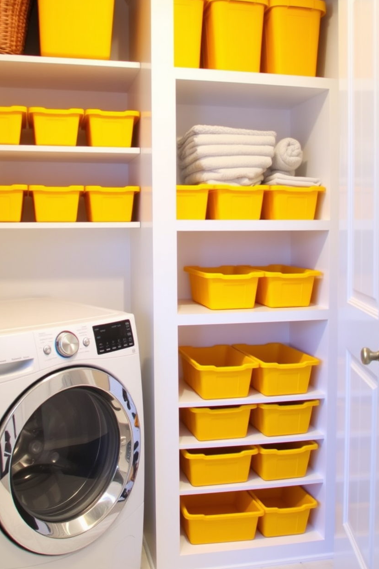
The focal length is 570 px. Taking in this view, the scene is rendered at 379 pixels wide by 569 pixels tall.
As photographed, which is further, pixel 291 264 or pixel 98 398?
pixel 291 264

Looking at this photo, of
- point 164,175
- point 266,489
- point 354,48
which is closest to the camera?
point 354,48

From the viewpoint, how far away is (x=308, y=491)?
2.41 m

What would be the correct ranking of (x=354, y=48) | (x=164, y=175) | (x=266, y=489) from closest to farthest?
1. (x=354, y=48)
2. (x=164, y=175)
3. (x=266, y=489)

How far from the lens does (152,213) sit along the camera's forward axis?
2.04m

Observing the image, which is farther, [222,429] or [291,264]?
[291,264]

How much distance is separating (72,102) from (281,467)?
5.73 feet

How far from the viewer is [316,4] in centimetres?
218

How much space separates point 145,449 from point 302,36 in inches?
68.4

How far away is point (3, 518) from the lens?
5.45ft

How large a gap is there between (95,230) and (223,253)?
58cm

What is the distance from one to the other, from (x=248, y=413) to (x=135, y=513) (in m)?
0.56

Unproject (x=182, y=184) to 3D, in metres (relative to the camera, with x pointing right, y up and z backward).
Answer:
(-0.03, 0.44, -2.50)

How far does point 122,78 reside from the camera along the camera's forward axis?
2.28 meters

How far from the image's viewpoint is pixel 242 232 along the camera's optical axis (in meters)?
2.59

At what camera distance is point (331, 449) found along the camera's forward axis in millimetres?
2290

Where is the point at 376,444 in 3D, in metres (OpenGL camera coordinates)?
(0.49, -0.42, -1.52)

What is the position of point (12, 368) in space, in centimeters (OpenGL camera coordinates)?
(-53, -25, -169)

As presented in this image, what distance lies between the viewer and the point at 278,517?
7.48 ft

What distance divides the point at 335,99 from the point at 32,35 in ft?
4.17

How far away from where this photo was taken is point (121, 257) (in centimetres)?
254

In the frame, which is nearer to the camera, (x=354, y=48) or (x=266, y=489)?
(x=354, y=48)

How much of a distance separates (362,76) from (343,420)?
1.05 m
